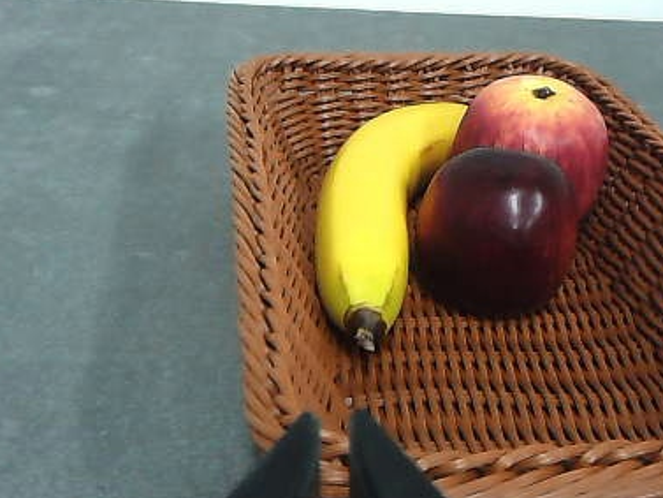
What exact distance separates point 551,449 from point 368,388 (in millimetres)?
97

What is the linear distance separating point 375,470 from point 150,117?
16.59 inches

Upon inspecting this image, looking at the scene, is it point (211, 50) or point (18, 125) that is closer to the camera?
point (18, 125)

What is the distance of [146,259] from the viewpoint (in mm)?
363

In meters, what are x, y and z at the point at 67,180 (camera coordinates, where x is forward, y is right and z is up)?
(0.419, -0.138, 0.036)

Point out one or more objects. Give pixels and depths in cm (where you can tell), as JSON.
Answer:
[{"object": "wicker basket", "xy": [289, 261]}, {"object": "red-orange peach-like fruit", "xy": [542, 124], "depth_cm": 33.8}, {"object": "dark maroon fruit", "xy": [495, 227], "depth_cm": 29.6}, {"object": "yellow banana", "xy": [368, 217], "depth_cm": 31.3}]

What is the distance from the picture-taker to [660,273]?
12.64 inches

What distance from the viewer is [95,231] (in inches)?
14.98

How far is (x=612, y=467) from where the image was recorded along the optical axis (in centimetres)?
19.6

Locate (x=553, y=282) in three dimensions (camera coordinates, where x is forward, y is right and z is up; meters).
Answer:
(0.309, 0.086, -0.013)

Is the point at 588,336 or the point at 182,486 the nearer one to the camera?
the point at 182,486

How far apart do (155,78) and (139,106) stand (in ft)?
0.152

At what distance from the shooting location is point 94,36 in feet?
1.997

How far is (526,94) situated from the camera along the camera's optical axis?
0.352 meters

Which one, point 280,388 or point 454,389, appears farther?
point 454,389

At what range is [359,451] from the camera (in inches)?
4.18

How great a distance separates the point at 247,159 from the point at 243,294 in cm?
8.9

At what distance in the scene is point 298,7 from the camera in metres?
0.699
